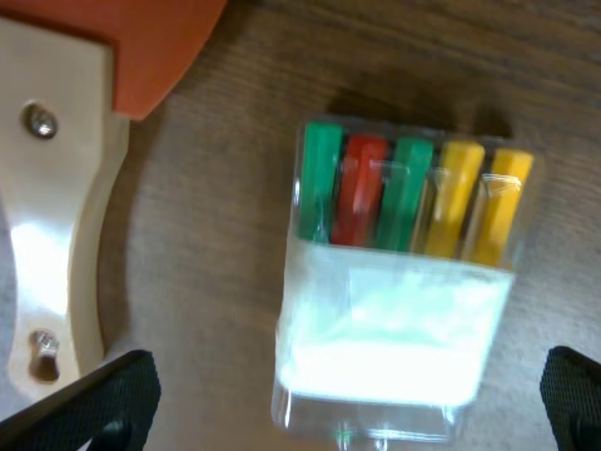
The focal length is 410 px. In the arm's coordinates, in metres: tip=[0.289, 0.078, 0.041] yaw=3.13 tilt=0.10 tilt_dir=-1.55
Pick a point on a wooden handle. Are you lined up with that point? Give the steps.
Wooden handle: at (53, 133)
Where the gripper would land: (349, 311)
Gap right in the picture ≈ -0.084 m
Gap up in the picture ≈ 0.049 m
Picture right, in the arm's axes = (cos(yaw), sin(yaw)) = (cos(3.13), sin(3.13)) = (-1.000, 0.012)
Picture up, in the arm's axes = (-sin(yaw), cos(yaw)) = (-0.012, -1.000)
Move = gap right * picture right + gap up * picture up = -0.084 * (-1.000, 0.012) + 0.049 * (-0.012, -1.000) = (0.083, -0.050) m
New position = tip + move = (0.289, 0.078) + (0.083, -0.050) = (0.372, 0.028) m
Length of the move = sqrt(0.083^2 + (-0.050)^2) = 0.097 m
Lined up (within 0.02 m)? 0.097 >= 0.02, so no
